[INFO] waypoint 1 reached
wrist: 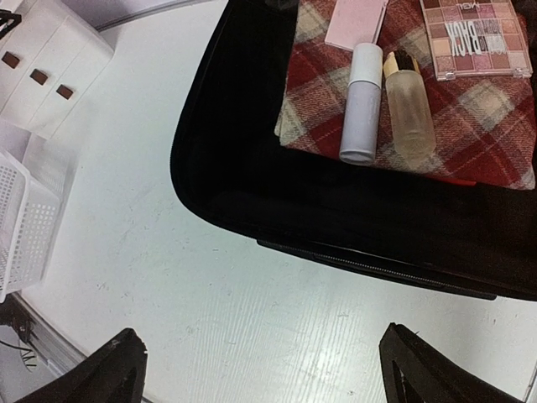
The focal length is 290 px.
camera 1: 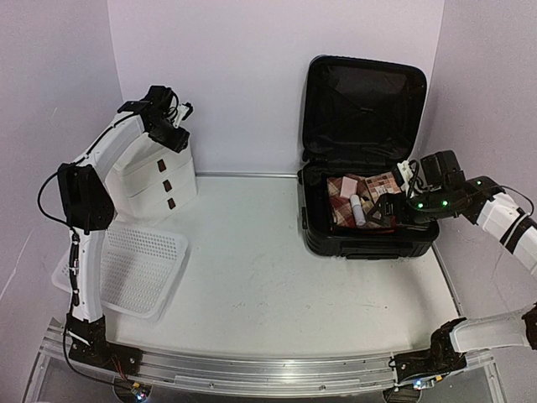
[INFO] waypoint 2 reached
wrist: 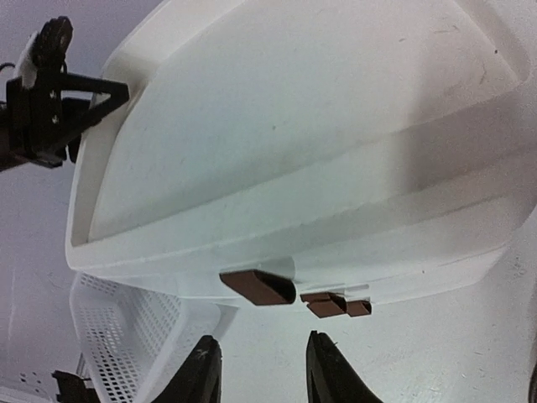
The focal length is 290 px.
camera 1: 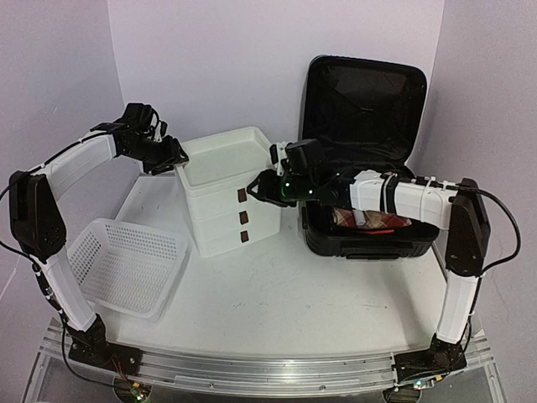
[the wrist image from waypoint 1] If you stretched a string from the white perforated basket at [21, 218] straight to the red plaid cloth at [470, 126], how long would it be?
0.616 meters
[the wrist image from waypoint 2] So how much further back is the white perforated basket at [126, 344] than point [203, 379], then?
0.384 meters
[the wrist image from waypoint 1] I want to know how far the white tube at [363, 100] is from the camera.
0.227 meters
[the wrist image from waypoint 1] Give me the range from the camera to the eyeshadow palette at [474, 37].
0.191 meters
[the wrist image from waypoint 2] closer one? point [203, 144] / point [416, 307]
point [203, 144]
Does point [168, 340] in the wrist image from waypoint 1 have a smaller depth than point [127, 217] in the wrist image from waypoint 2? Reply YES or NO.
NO
